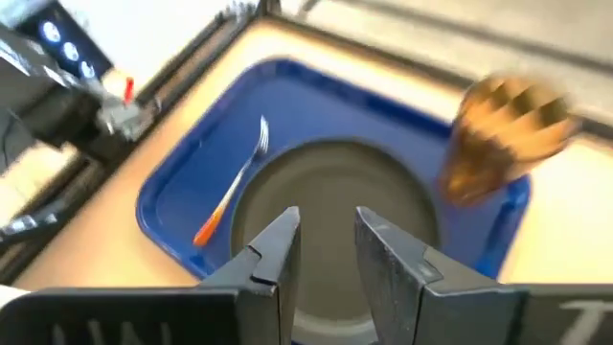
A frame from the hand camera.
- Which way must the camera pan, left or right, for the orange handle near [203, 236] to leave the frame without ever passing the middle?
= right
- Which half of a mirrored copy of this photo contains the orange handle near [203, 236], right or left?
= right
